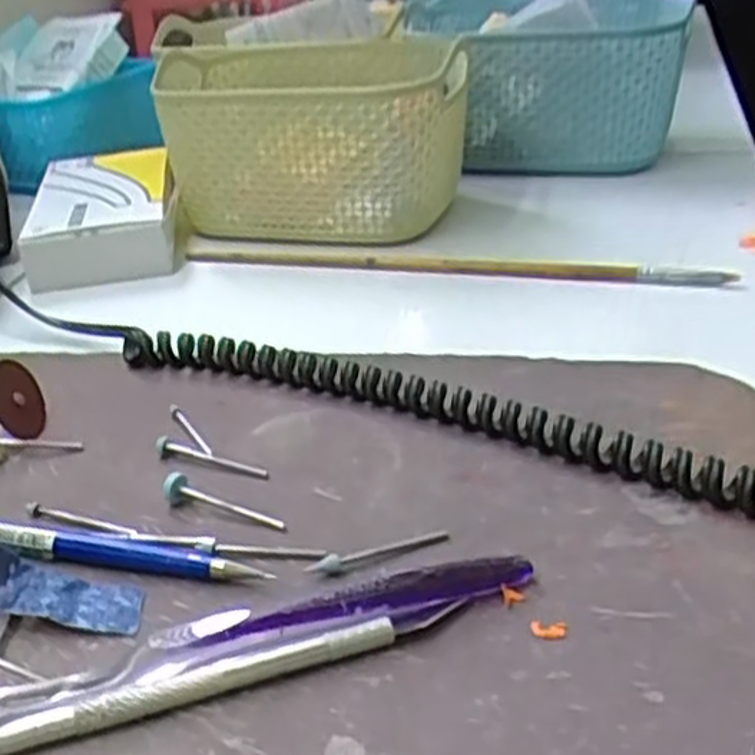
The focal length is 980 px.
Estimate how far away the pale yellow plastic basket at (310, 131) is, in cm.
56.2
